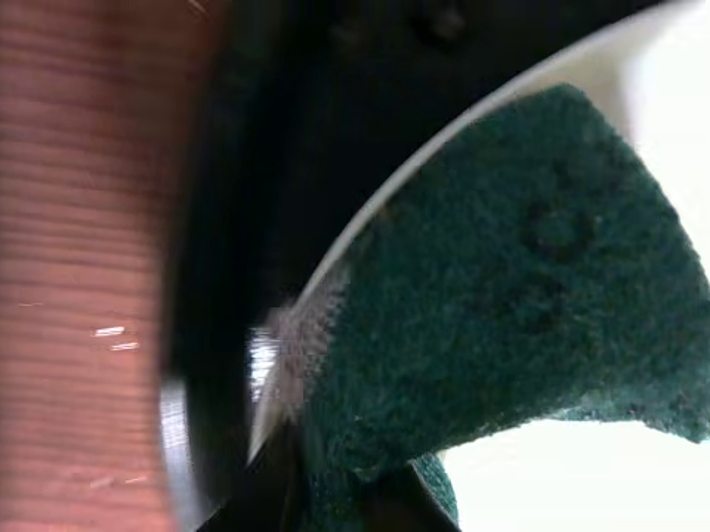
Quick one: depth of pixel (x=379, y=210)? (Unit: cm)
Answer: approximately 9.7 cm
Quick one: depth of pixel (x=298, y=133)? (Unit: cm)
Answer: approximately 9.4 cm
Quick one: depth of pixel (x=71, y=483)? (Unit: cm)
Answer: approximately 11.6 cm
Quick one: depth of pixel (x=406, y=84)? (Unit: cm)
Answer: approximately 9.3 cm
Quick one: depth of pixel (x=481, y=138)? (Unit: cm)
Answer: approximately 9.5 cm
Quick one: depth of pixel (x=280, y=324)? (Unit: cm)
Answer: approximately 10.7 cm
